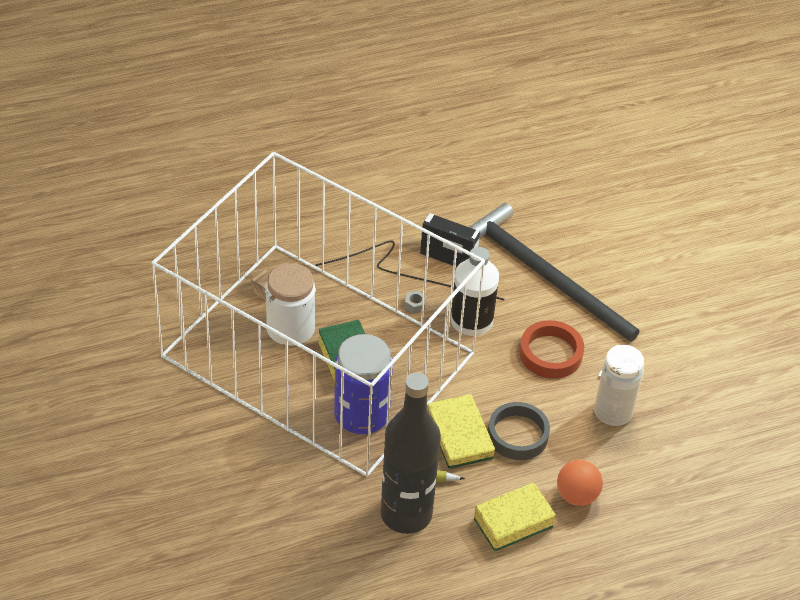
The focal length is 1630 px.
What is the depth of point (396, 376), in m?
2.54
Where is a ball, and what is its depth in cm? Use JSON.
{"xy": [579, 482], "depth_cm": 234.4}
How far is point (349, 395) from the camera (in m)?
2.39
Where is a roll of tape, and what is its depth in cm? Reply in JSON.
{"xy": [555, 331], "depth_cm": 259.8}
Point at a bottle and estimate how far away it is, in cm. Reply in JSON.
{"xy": [474, 294], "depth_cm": 252.7}
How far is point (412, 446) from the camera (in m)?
2.20
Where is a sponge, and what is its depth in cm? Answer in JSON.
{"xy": [514, 516], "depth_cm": 233.3}
